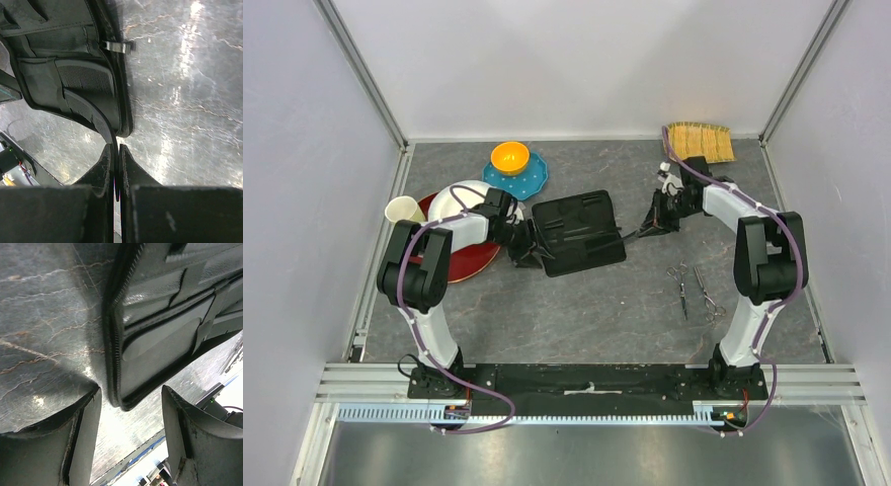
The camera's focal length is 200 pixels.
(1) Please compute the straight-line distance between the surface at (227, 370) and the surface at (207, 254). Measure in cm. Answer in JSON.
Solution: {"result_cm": 46.6}
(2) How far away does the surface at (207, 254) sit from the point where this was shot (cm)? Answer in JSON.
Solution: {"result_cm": 10.8}
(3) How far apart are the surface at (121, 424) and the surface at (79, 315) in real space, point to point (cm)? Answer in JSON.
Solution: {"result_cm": 16.9}
